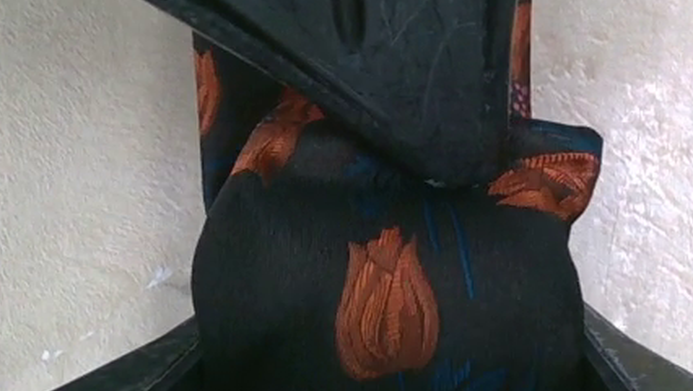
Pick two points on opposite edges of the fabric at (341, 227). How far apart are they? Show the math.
True span: about 5.7 cm
Edges: (206, 225), (569, 231)
Span in the image = sqrt((569 - 206)^2 + (231 - 225)^2) = 363 px
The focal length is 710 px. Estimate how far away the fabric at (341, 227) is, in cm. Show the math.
Depth = focal length * true span / span in the image = 710 * 5.7 / 363 = 11.1 cm
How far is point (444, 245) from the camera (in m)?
0.106
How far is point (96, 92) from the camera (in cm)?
15.4
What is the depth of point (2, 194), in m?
0.151
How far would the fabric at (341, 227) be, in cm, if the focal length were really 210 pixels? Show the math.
Depth = focal length * true span / span in the image = 210 * 5.7 / 363 = 3.3 cm
